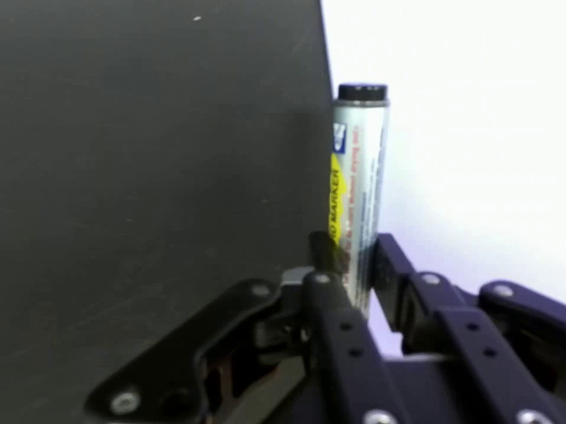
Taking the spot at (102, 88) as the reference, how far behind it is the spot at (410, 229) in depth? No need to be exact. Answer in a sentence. It's 4 cm farther away.
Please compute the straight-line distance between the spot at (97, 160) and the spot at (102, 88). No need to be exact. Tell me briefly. About 3 cm.
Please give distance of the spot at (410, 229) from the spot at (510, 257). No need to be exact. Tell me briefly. Around 6 cm.
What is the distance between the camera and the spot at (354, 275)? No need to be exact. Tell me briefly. 16 cm.
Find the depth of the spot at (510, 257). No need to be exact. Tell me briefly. About 24 cm.
